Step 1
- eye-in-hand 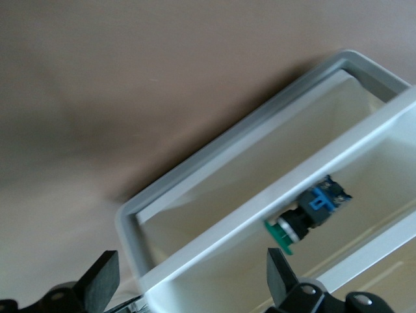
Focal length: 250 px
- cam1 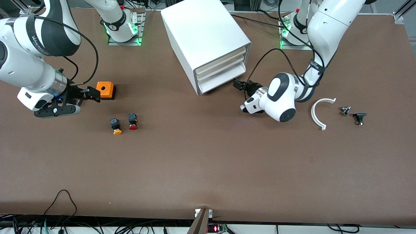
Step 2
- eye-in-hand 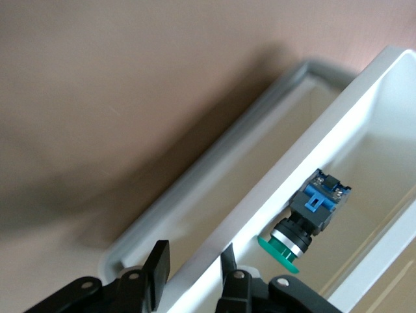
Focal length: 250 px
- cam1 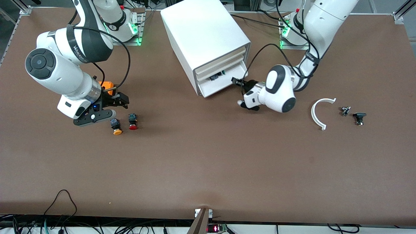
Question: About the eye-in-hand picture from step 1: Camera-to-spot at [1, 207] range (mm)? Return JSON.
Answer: {"result_mm": 185}

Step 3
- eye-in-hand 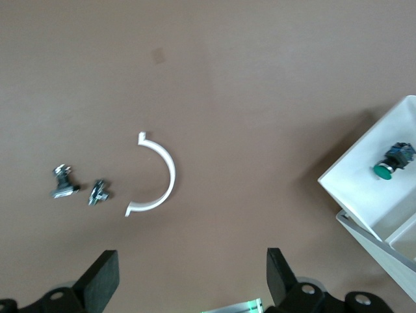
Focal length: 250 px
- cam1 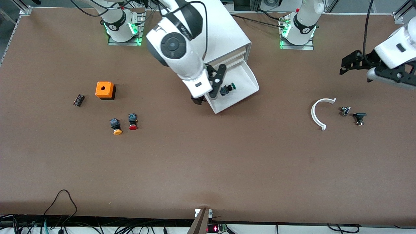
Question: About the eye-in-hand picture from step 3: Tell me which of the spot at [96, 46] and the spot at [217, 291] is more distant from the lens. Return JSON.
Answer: {"result": "spot at [217, 291]"}

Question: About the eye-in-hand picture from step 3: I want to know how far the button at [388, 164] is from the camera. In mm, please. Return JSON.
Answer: {"result_mm": 502}

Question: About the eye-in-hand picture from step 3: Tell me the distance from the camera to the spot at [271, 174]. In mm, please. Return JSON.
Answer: {"result_mm": 598}

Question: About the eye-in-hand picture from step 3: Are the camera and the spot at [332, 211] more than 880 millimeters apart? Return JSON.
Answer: {"result": false}

